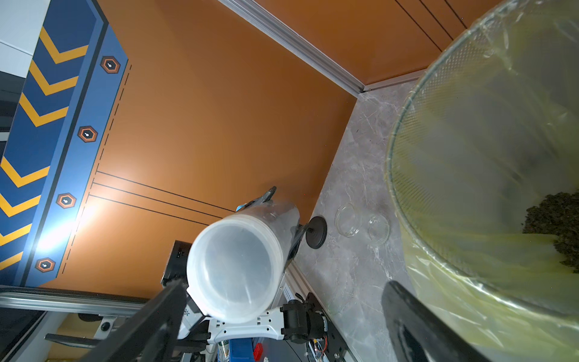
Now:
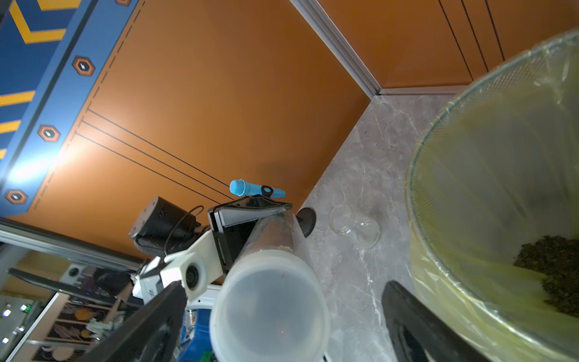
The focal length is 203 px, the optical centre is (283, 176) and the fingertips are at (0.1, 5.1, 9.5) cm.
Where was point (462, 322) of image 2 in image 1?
[455, 301]
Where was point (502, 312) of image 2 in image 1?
[488, 284]
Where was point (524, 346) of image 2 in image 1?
[513, 313]
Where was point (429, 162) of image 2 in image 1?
[405, 151]
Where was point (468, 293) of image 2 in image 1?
[455, 272]
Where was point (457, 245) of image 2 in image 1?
[449, 226]
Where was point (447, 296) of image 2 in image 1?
[440, 278]
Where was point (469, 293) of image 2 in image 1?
[456, 271]
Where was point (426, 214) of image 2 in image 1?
[412, 202]
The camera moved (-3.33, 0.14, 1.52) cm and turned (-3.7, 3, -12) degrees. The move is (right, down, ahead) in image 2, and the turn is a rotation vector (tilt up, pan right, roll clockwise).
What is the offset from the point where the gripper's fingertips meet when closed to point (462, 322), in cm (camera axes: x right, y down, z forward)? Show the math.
In image 1: (455, 301)
Lens distortion: small
With the camera's turn undone = (455, 301) rotated by (3.7, -3, 12) degrees = (406, 308)
Shift in x = 406 - 462 = -56 px
Pixels from centre = 406 - 283 = 123 px
Depth = (focal length * move right - pixels from centre * move ahead) / shift = (203 * (-3.33) - 123 * 1.52) / (-56) = (-675.99 - 186.96) / (-56) = -862.95 / (-56) = 15.4 cm
Right of the camera: about 13.6 cm
Down from the camera: about 10.3 cm
From the fingertips = (right, down, depth) - fingertips = (13.6, 10.3, 15.4) - (0.1, 5.1, 9.5) = (13.5, 5.2, 5.9) cm
Between the fingers? no
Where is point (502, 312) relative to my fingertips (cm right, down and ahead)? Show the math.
In image 1: (488, 284)
Lens distortion: small
With the camera's turn undone = (488, 284) rotated by (3.7, -3, 12) degrees = (438, 299)
Shift in x = 438 - 502 = -64 px
Pixels from centre = 438 - 283 = 155 px
Depth = (focal length * move right - pixels from centre * move ahead) / shift = (203 * (-3.33) - 155 * 1.52) / (-64) = (-675.99 - 235.6) / (-64) = -911.59 / (-64) = 14.2 cm
Right of the camera: about 15.4 cm
Down from the camera: about 8.9 cm
From the fingertips = (right, down, depth) - fingertips = (15.4, 8.9, 14.2) - (0.1, 5.1, 9.5) = (15.3, 3.8, 4.7) cm
Between the fingers? no
